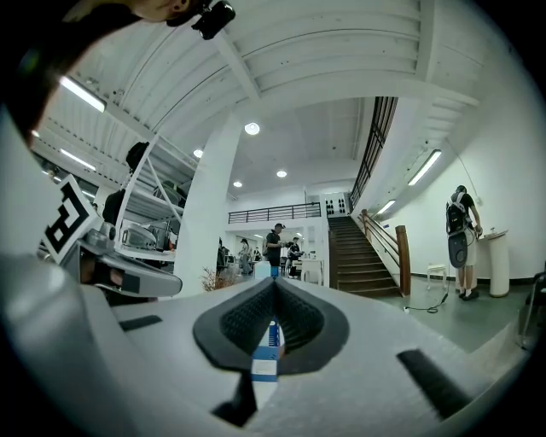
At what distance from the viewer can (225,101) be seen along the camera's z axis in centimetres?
128.3

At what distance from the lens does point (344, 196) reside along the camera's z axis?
716.7 centimetres

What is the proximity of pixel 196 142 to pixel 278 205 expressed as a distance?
5997 millimetres

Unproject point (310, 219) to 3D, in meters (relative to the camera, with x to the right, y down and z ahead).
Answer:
(1.904, 0.262, 6.564)

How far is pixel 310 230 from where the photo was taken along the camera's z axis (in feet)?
21.270

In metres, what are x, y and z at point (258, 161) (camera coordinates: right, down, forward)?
(-0.866, -2.932, 6.758)

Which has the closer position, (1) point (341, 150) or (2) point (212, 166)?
(2) point (212, 166)

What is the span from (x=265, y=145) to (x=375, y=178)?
5.002 metres

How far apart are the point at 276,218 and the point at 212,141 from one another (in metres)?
6.277

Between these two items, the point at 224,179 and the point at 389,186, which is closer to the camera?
the point at 224,179

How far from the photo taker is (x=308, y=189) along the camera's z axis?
24.890 feet

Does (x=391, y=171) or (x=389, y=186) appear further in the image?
(x=389, y=186)

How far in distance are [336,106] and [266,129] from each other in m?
3.092

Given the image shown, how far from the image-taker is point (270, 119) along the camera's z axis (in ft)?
15.215

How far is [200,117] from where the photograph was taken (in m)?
1.454

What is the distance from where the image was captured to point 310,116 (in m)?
4.477

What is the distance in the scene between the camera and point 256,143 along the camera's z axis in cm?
569.5
